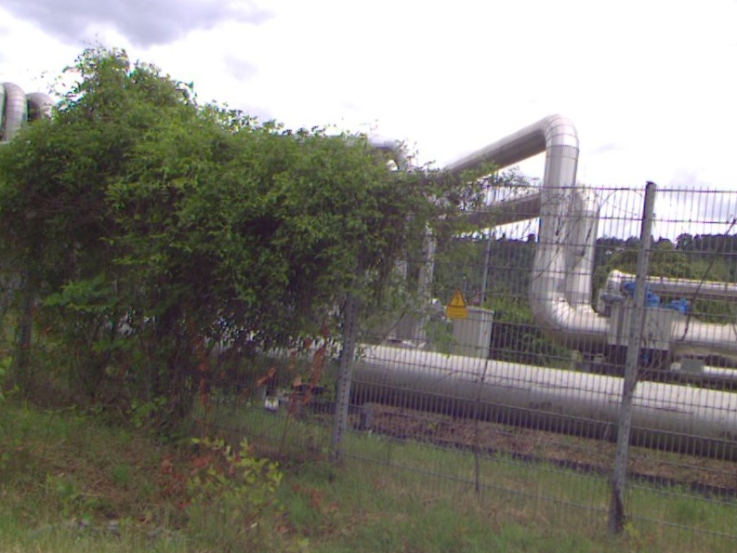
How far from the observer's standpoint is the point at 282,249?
7.92 m

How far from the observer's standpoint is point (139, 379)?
30.0 feet

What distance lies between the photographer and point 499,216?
6971 millimetres

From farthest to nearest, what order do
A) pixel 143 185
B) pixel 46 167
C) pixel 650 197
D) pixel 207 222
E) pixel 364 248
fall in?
pixel 46 167 > pixel 143 185 > pixel 207 222 > pixel 364 248 > pixel 650 197

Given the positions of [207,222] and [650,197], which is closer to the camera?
[650,197]

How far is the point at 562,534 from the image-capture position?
6222 mm

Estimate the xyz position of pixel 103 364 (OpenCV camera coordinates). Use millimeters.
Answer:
(-2739, 907, 9859)

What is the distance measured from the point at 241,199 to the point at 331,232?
971mm

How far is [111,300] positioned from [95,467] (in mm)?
1660

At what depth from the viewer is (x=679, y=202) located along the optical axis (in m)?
6.08

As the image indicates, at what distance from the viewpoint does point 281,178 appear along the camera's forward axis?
879cm

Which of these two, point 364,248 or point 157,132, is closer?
point 364,248

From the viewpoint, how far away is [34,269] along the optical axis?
10.3 metres

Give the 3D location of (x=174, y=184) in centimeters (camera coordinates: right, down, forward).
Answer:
(-158, -71, 786)

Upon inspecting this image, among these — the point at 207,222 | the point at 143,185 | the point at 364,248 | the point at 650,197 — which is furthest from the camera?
the point at 143,185

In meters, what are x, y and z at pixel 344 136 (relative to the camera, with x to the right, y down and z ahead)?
(-0.18, -1.11, 7.81)

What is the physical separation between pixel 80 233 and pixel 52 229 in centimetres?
46

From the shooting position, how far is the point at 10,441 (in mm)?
7955

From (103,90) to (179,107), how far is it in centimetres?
79

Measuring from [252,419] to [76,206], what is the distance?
282 cm

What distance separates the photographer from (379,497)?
707 cm

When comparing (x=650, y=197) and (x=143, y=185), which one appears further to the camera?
(x=143, y=185)

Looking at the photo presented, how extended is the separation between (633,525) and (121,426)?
18.2 ft
